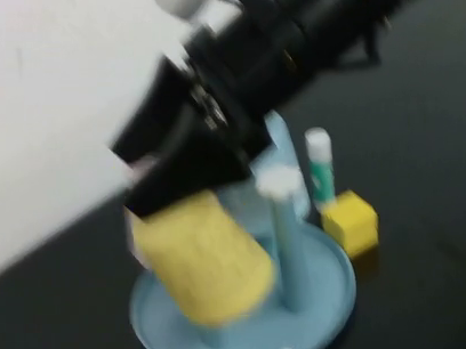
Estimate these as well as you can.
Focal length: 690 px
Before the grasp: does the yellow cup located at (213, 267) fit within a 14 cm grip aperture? Yep
